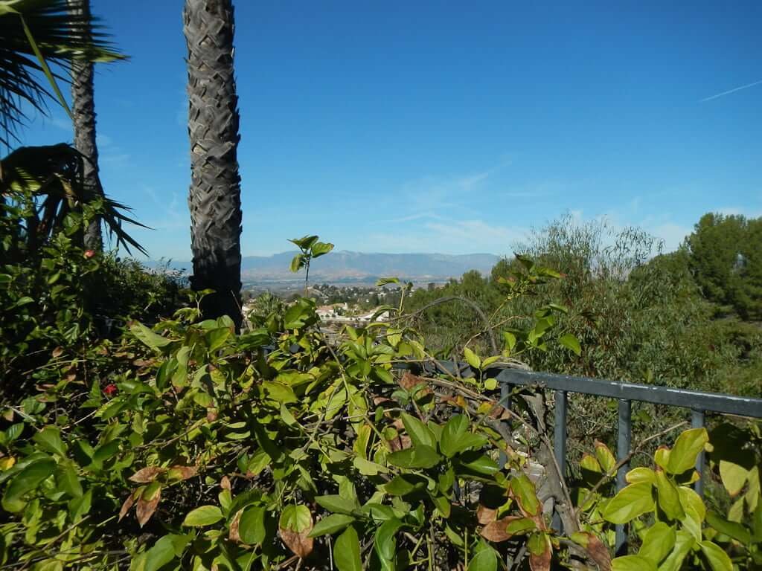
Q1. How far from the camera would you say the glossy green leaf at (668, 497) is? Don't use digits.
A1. one hundred three centimetres

